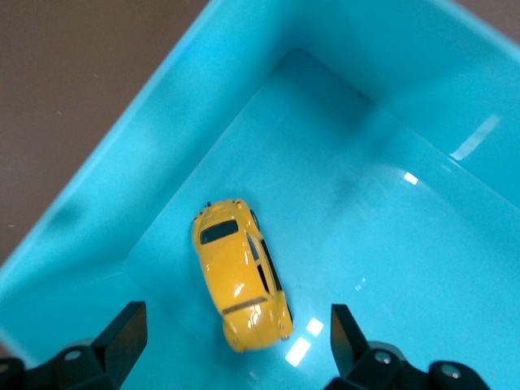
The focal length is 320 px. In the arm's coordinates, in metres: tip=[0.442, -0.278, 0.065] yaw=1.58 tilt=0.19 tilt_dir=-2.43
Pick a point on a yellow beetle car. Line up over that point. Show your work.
Yellow beetle car: pixel (248, 296)
Spot straight below the gripper: (251, 291)
Offset right in the image ≈ -0.002 m
Offset up in the image ≈ -0.003 m
Image right, in the arm's axes = (cos(yaw), sin(yaw)) = (cos(1.58), sin(1.58)) = (-0.009, 1.000)
Image up, in the arm's axes = (-sin(yaw), cos(yaw)) = (-1.000, -0.009)
Move = offset right × image right + offset up × image up = -0.002 × (-0.009, 1.000) + (-0.003) × (-1.000, -0.009) = (0.003, -0.002) m
New position = tip + move = (0.442, -0.278) + (0.003, -0.002) = (0.445, -0.280) m
Distance to move = √(0.003² + (-0.002)²) = 0.004 m
Lined up before the move (within 0.02 m)? 0.004 < 0.02, so yes
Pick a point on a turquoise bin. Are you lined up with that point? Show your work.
Turquoise bin: pixel (360, 121)
Spot straight below the gripper: (251, 291)
Offset right in the image ≈ 0.077 m
Offset up in the image ≈ 0.116 m
Image right, in the arm's axes = (cos(yaw), sin(yaw)) = (cos(1.58), sin(1.58)) = (-0.009, 1.000)
Image up, in the arm's axes = (-sin(yaw), cos(yaw)) = (-1.000, -0.009)
Move = offset right × image right + offset up × image up = 0.077 × (-0.009, 1.000) + 0.116 × (-1.000, -0.009) = (-0.117, 0.076) m
New position = tip + move = (0.442, -0.278) + (-0.117, 0.076) = (0.325, -0.202) m
Distance to move = √((-0.117)² + 0.076²) = 0.140 m
Lined up (within 0.02 m)? 0.140 ≥ 0.02, so no
